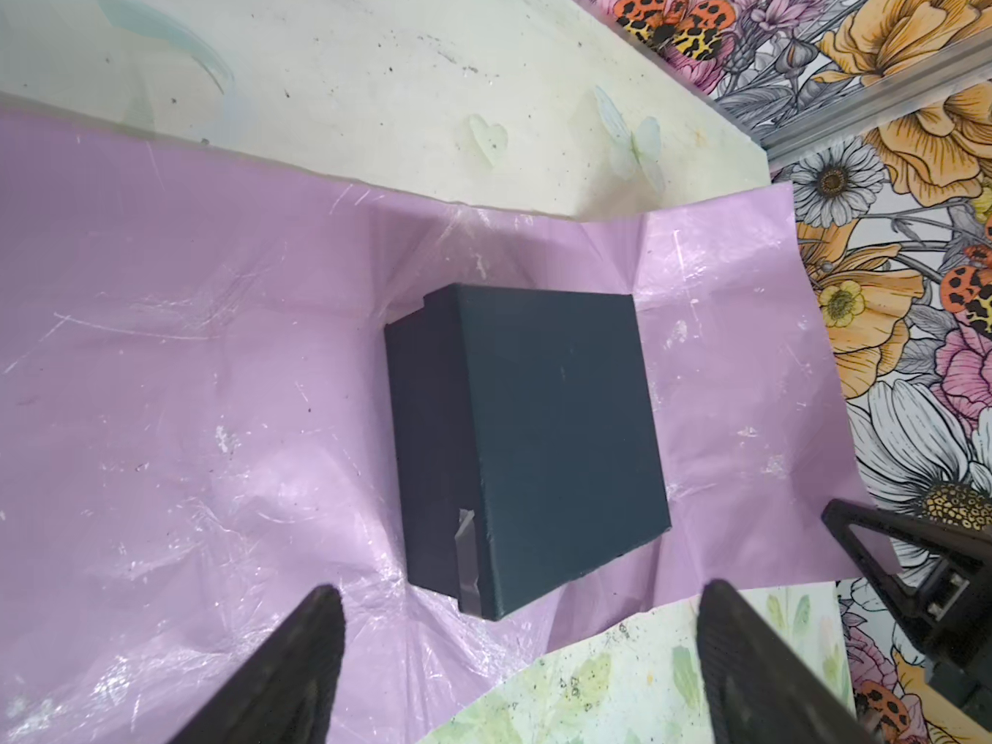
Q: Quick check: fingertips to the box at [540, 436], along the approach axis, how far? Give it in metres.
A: Around 0.123 metres to go.
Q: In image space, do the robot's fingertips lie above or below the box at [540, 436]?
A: In the picture, the robot's fingertips are below the box at [540, 436].
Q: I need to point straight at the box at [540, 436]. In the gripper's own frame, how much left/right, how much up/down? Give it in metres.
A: It's 0.009 metres right and 0.055 metres down.
